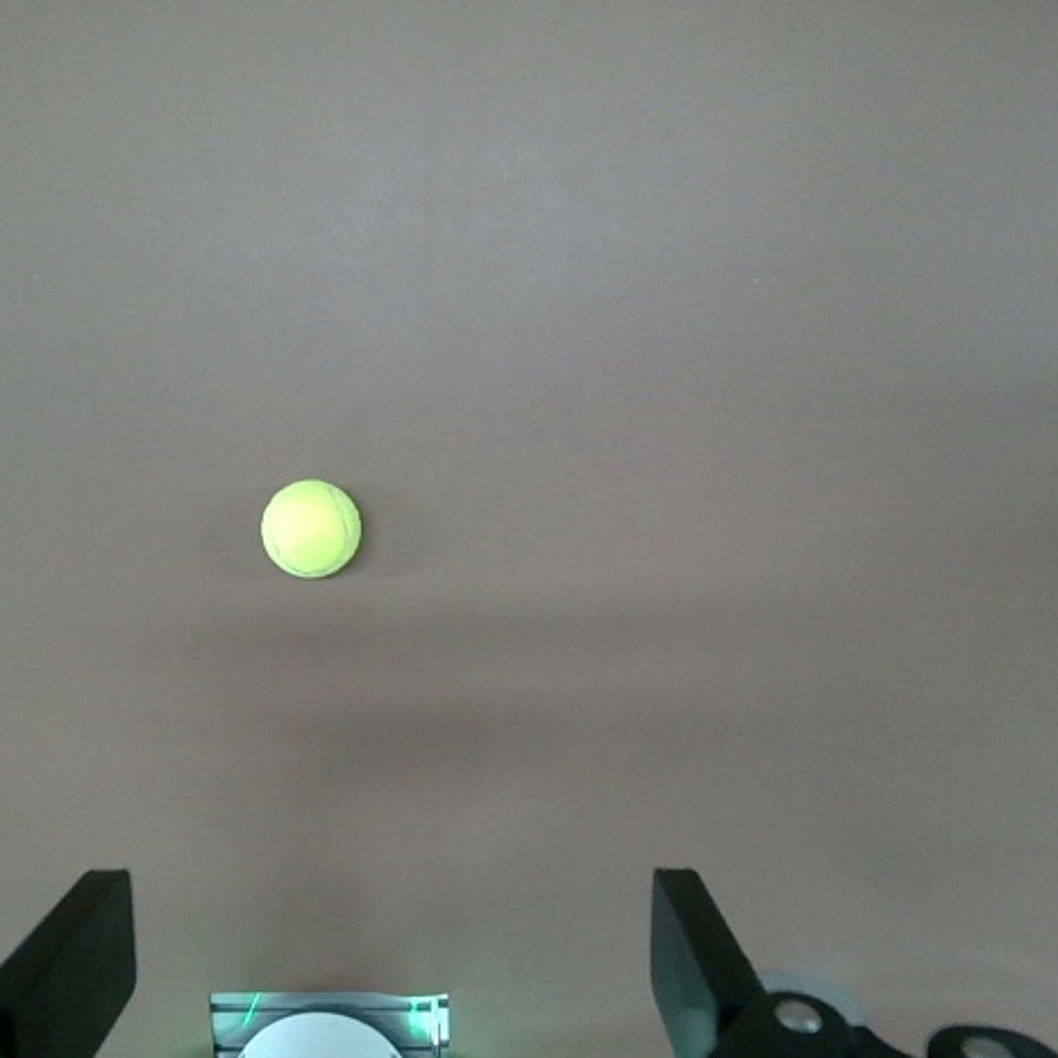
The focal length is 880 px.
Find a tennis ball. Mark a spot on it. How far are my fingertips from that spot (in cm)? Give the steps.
Where the fingertips would meet: pixel (397, 887), depth ≈ 16.4 cm
Tennis ball: pixel (312, 530), depth ≈ 58.3 cm
Forward = object depth - fingertip depth = 58.3 - 16.4 = 41.9 cm
Right of the fingertips ≈ -8.2 cm
Down from the fingertips ≈ -7.9 cm
Distance = sqrt(forward^2 + right^2 + down^2) = sqrt(41.9^2 + (-8.2)^2 + (-7.9)^2) = 43.4 cm
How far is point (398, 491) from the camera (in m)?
0.626
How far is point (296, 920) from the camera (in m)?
0.694
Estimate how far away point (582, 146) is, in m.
0.578
